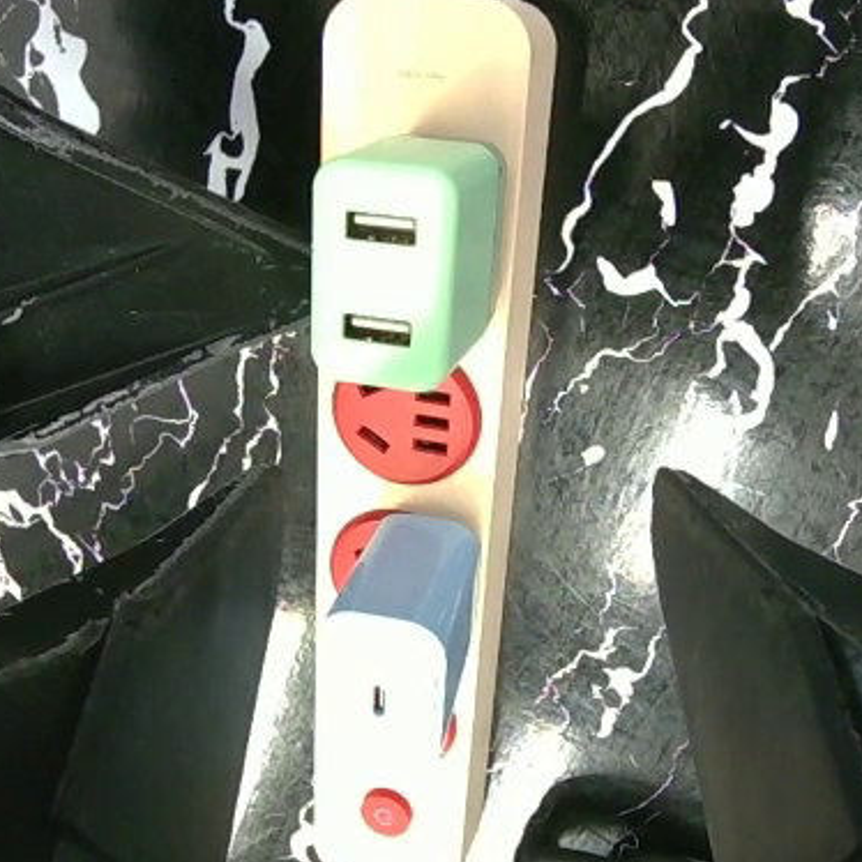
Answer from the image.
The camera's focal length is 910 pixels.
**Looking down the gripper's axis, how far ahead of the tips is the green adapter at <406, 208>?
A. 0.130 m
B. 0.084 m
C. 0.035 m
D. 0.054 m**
C

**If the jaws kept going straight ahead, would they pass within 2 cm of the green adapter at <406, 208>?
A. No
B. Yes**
A

